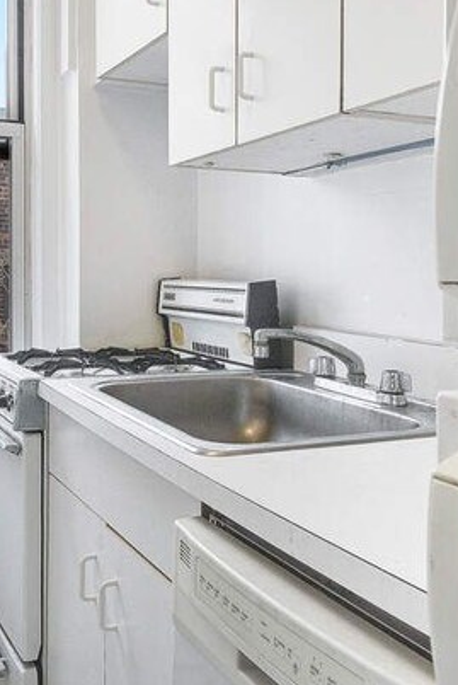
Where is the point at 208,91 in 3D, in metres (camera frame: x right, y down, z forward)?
(-0.05, -0.53, 1.74)

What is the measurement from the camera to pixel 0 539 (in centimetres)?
211

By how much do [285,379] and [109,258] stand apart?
2.79 feet

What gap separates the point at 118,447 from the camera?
1.43 metres

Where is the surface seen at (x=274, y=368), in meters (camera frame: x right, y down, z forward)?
(0.11, 0.06, 2.07)

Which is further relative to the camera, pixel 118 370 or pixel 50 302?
pixel 50 302

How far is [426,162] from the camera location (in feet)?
5.50

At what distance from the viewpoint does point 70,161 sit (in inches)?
101

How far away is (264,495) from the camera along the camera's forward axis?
102 cm

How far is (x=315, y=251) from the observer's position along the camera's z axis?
6.75ft

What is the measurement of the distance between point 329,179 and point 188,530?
3.63 ft

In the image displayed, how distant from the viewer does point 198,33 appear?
5.89 feet

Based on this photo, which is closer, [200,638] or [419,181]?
[200,638]

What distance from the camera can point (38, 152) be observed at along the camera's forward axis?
266 centimetres

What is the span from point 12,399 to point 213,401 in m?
0.47

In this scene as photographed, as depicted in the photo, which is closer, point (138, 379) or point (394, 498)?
point (394, 498)

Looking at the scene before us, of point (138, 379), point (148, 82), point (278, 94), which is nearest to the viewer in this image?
point (278, 94)

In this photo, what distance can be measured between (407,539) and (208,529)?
1.08 ft

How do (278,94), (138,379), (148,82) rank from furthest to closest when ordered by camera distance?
(148,82)
(138,379)
(278,94)

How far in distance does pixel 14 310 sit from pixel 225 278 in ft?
2.43

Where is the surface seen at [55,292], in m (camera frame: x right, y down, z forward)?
(-0.58, -0.17, 2.69)

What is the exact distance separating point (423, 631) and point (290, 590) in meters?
0.21

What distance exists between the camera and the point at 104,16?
2.34 m
